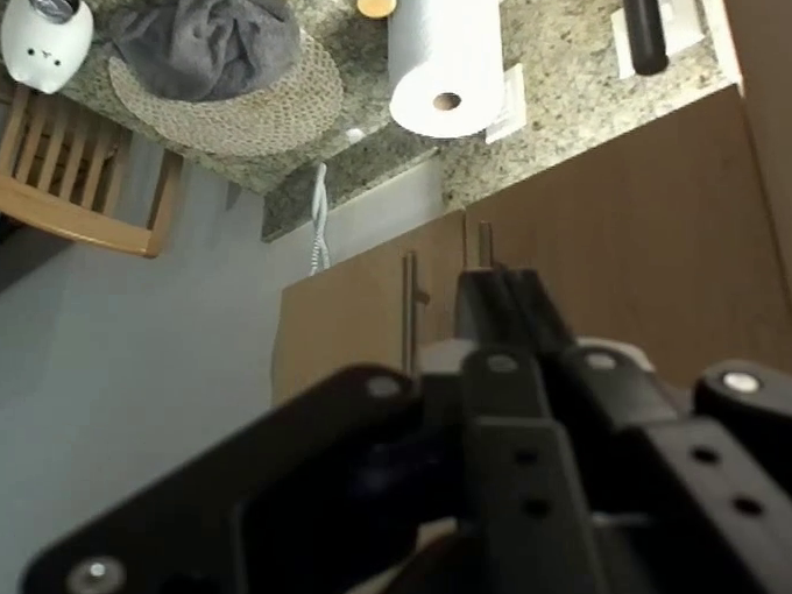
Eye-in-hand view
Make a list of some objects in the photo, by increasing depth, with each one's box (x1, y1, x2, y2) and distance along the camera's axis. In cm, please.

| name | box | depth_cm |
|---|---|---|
| wooden cabinet | [273, 212, 465, 403] | 89.6 |
| round woven placemat | [109, 33, 344, 156] | 141.5 |

